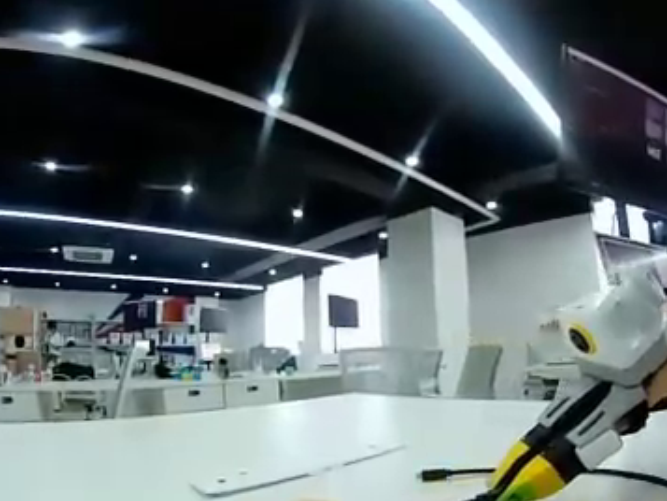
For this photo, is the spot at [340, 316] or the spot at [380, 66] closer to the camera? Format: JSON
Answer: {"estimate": "spot at [380, 66]"}
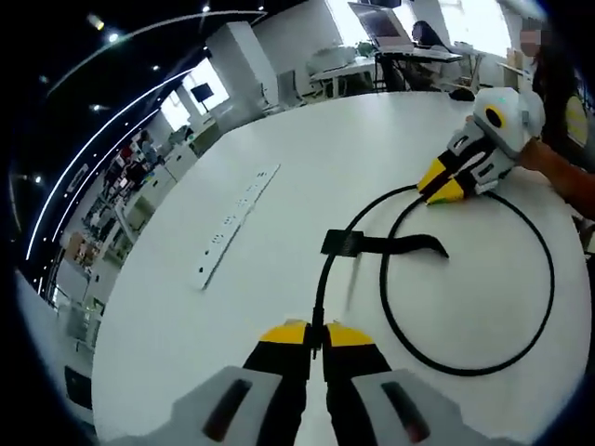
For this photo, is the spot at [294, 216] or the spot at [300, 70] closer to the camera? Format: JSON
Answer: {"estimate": "spot at [294, 216]"}
